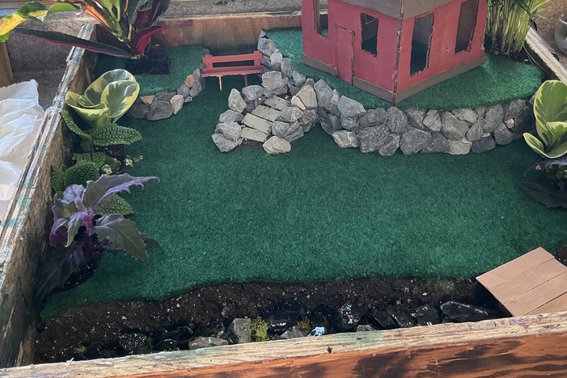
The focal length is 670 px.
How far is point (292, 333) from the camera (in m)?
0.919
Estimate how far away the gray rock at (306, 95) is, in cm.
110.9
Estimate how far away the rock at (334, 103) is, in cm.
121.6
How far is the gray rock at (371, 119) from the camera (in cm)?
107.0
